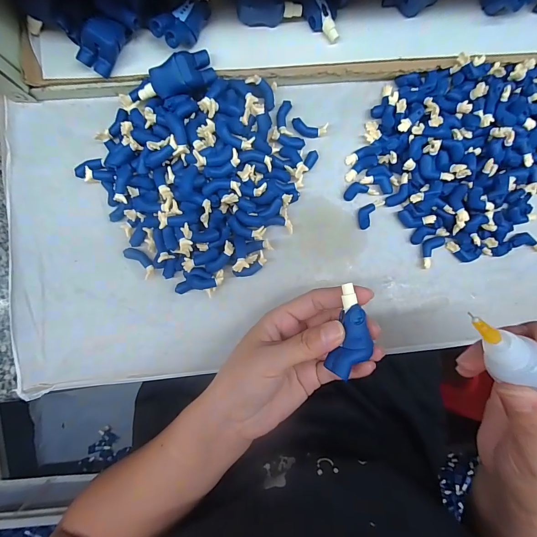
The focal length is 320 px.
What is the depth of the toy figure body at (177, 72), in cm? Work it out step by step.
Edges: (138, 96), (214, 71)
Actual size ≈ 5.8 cm
Size in the image = √((214 - 138)² + (96 - 71)²) = 80 px
Depth = focal length · actual size / size in the image = 320 · 5.8 / 80 = 23.2 cm
